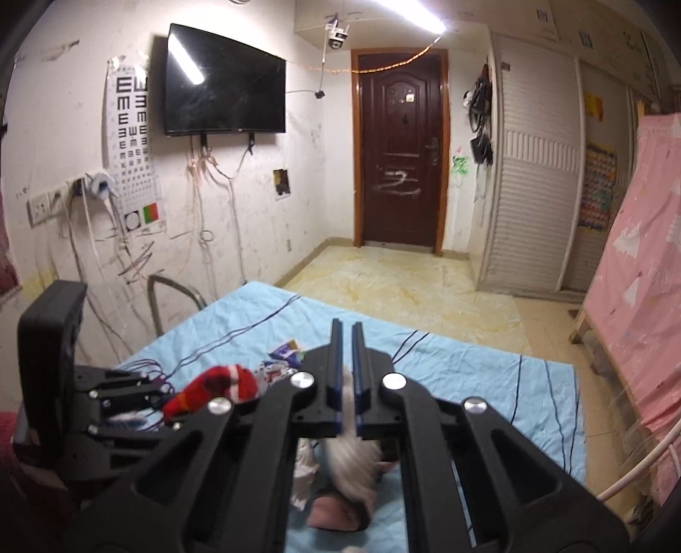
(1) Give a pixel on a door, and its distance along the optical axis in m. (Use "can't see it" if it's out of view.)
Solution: x=400, y=149, 2.26 meters
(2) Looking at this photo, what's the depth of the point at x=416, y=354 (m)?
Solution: 0.32
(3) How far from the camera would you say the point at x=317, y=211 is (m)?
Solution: 2.49
